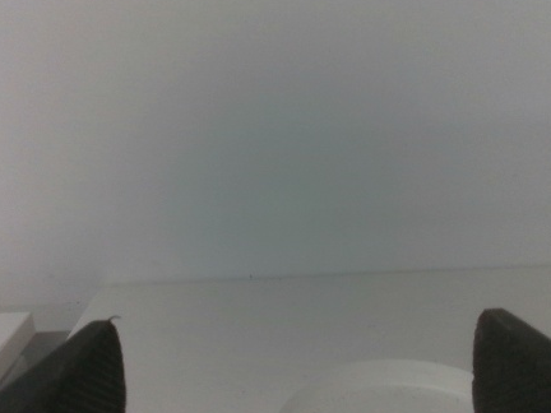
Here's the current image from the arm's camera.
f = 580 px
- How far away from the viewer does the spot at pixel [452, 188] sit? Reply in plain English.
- The z-distance from the camera to the spot at pixel [452, 188] is 646 millimeters.
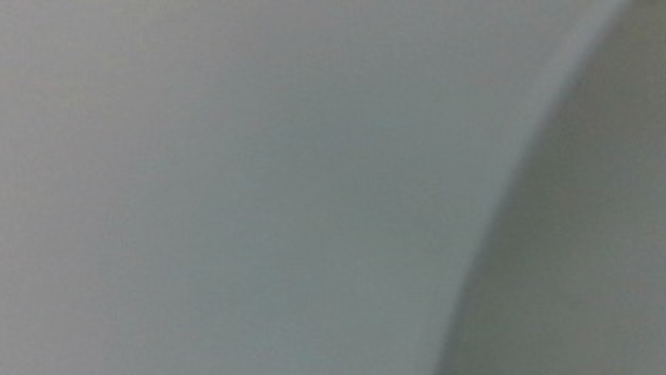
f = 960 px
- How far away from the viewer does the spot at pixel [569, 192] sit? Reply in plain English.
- The z-distance from the camera to the spot at pixel [569, 192] is 134 millimeters.
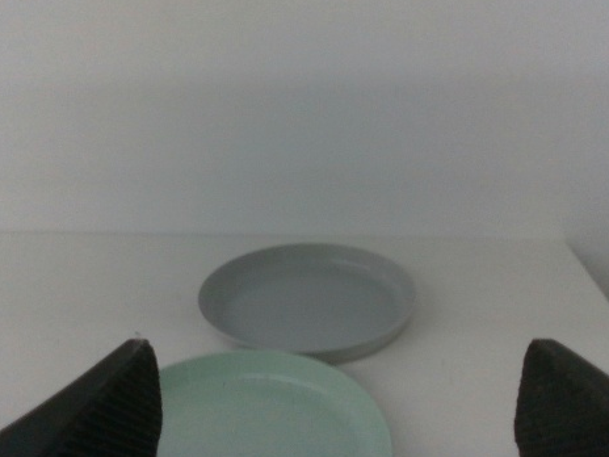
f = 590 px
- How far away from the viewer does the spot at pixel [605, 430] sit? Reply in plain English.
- The z-distance from the camera to the spot at pixel [605, 430] is 87 millimeters.
